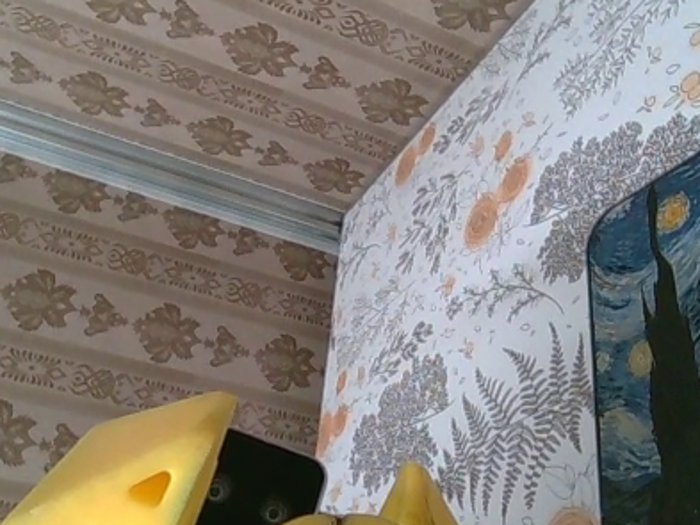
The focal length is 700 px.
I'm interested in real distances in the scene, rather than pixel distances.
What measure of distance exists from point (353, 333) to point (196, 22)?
32.0 centimetres

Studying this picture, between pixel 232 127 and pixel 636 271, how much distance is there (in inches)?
23.03

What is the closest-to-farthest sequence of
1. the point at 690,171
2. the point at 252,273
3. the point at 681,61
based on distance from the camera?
the point at 690,171 < the point at 681,61 < the point at 252,273

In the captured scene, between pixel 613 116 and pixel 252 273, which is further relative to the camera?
pixel 252 273

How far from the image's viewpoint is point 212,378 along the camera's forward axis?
750 millimetres

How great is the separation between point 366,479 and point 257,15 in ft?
1.333

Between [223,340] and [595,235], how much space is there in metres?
0.576

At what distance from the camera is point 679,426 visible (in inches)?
7.75

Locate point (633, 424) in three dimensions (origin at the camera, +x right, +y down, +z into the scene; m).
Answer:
(0.086, 0.050, 0.213)

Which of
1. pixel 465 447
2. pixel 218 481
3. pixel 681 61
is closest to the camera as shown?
pixel 218 481

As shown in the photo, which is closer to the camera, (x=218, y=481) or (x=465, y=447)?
(x=218, y=481)

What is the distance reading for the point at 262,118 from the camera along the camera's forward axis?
2.411 feet

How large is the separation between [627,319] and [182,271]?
0.626m

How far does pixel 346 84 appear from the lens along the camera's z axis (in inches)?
26.67

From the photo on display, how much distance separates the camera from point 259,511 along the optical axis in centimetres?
19.4

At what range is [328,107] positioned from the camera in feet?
2.333

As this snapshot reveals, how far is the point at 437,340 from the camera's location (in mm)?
506

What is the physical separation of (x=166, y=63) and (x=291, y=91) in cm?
12.4

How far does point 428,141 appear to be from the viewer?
630 mm

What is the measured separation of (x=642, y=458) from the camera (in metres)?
0.205

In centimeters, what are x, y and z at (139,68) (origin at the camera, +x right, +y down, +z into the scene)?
(-20.7, -19.1, 68.4)

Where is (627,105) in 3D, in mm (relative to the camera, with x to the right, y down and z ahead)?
(150, -85, 382)

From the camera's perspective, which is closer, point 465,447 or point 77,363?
point 465,447
